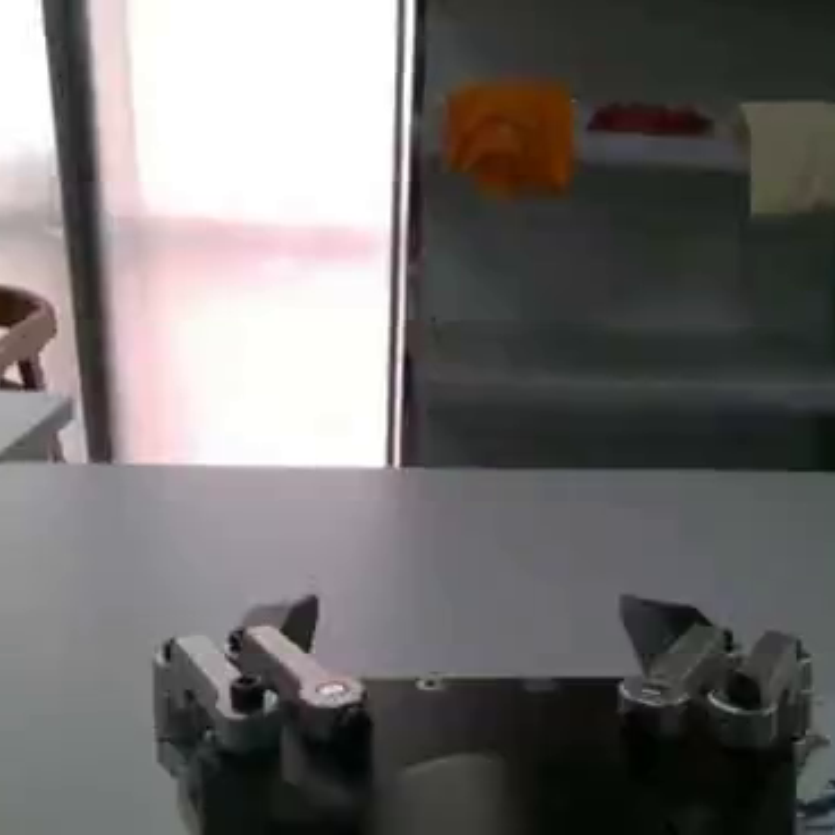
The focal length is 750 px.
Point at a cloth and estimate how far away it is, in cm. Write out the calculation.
Pixel: (811, 137)
Endpoints: (811, 103), (811, 212)
Size in the image = 212 − 103 = 109 px
Actual size ≈ 15.5 cm
Distance from the camera = focal length × actual size ÷ size in the image = 750 × 15.5 ÷ 109 = 106.7 cm
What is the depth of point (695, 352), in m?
1.37
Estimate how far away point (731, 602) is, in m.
0.44
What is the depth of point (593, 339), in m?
1.43
